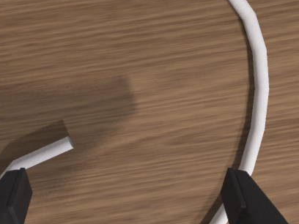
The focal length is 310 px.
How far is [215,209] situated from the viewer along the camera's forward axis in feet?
0.55

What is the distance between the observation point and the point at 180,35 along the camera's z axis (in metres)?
0.16

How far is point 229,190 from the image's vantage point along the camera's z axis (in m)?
0.10

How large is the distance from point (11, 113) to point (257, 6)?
0.463 feet

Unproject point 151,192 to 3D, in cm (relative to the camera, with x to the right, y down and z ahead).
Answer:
(0.1, 4.2, 16.4)

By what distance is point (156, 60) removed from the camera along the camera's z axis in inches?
6.39

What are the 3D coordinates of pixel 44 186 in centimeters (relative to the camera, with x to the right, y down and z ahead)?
(-5.5, 3.9, 15.7)

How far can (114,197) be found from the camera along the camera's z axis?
0.529 ft

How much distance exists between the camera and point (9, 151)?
15.4 centimetres

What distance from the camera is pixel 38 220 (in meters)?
0.16

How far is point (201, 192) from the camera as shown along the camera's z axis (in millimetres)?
167

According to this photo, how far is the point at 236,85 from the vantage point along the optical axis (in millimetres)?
168

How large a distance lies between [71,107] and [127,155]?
0.128ft

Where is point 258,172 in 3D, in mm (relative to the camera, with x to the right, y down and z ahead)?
(58, 32, 170)

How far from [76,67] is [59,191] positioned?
6.5 centimetres
